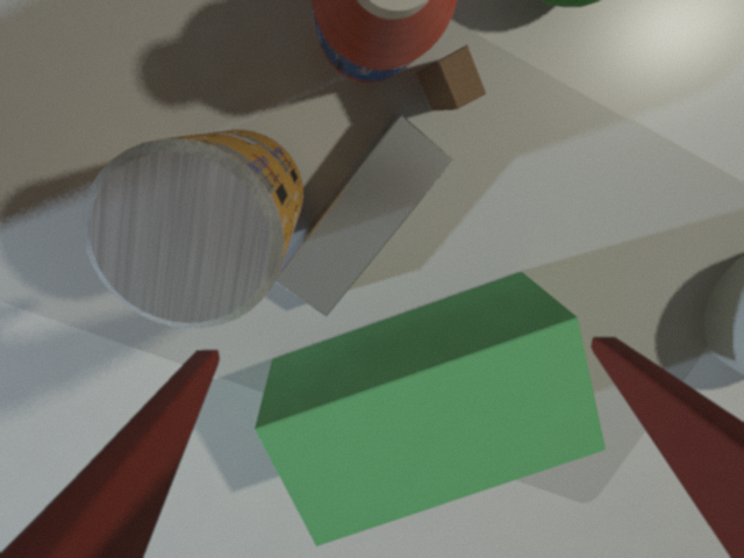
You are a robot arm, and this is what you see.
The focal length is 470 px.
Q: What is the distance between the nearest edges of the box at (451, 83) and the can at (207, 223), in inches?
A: roughly 3.2 inches
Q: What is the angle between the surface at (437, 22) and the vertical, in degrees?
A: roughly 29°
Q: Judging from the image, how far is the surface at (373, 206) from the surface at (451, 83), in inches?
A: roughly 2.8 inches
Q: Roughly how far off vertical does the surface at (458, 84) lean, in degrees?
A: roughly 90°
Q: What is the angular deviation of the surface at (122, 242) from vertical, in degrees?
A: roughly 90°
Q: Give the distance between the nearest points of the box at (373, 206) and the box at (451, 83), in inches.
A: roughly 0.6 inches
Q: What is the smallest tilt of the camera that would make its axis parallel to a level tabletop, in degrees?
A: roughly 71°
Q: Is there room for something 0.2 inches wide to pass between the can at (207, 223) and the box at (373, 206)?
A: yep
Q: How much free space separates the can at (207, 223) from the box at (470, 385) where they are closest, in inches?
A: roughly 2.9 inches
